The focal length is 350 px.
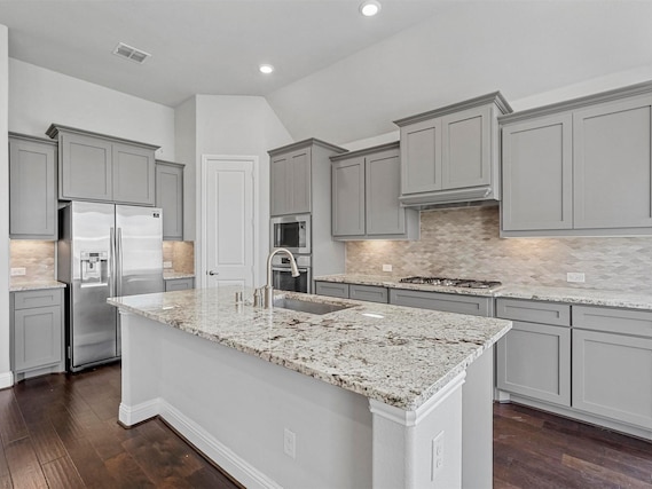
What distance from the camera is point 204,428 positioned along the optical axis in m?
2.07

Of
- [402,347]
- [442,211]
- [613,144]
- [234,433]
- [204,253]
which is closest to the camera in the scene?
[402,347]

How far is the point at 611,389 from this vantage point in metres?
2.29

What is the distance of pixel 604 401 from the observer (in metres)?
2.31

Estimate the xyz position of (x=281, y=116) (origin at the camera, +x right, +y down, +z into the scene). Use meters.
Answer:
(-0.61, -1.75, 4.72)

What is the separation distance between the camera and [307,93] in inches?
166

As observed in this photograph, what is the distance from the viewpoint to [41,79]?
388 centimetres

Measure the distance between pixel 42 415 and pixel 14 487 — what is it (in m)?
0.91

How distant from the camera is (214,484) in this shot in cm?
181

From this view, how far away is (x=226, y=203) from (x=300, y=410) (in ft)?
11.5

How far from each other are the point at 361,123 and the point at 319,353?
352 centimetres

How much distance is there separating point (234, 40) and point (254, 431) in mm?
3408

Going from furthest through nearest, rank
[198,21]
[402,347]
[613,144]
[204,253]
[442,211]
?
[204,253] > [442,211] > [198,21] > [613,144] > [402,347]

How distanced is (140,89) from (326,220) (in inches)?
114

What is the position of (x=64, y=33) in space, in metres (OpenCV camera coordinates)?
(-2.46, -1.98, 3.27)

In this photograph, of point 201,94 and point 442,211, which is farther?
point 201,94

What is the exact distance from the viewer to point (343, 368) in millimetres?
1073

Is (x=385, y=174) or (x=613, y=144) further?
(x=385, y=174)

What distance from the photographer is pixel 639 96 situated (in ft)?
7.74

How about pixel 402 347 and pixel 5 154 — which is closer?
pixel 402 347

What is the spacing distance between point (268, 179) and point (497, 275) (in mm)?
2951

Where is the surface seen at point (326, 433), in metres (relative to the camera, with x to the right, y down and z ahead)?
(0.00, 0.75, 1.37)

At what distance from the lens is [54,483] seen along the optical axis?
1.84 metres
